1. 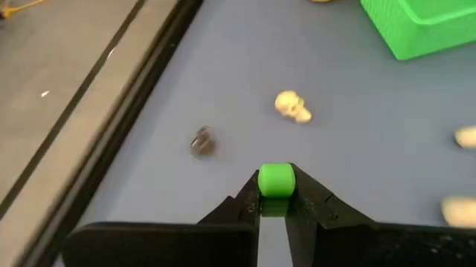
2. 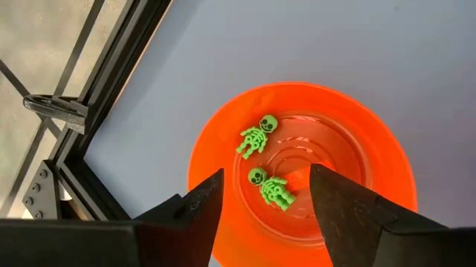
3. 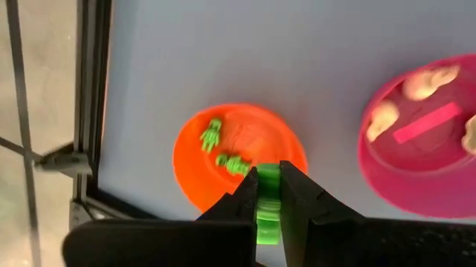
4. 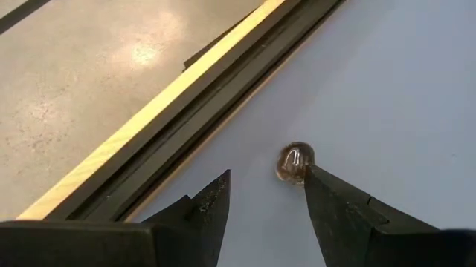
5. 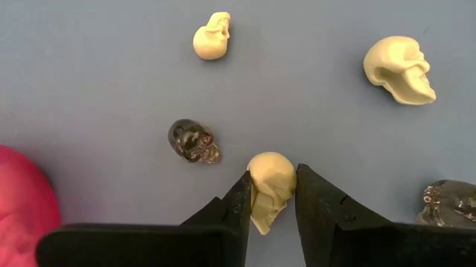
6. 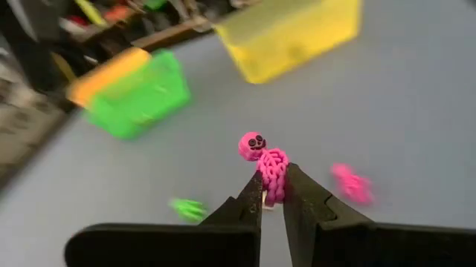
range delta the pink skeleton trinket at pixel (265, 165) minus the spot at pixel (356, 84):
-16.0 cm
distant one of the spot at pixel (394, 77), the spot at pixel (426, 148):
The spot at pixel (394, 77)
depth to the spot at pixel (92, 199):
30.1 cm
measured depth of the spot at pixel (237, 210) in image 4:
11.7 cm
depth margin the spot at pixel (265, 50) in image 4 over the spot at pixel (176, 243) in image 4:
8.1 cm
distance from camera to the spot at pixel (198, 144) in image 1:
21.5 cm
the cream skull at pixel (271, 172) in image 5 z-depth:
9.7 cm
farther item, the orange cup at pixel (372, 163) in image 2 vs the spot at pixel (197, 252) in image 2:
The orange cup at pixel (372, 163) in image 2
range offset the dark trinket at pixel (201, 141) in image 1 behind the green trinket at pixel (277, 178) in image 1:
13.0 cm
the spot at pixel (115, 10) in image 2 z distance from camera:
122.1 cm
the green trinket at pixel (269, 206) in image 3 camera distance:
9.8 cm
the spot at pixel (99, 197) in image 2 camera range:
23.1 cm
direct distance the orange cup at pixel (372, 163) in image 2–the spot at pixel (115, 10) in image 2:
145.5 cm
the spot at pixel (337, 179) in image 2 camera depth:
8.7 cm
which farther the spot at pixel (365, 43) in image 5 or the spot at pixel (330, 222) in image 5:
The spot at pixel (365, 43) in image 5
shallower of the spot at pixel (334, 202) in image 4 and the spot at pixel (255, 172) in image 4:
The spot at pixel (334, 202) in image 4
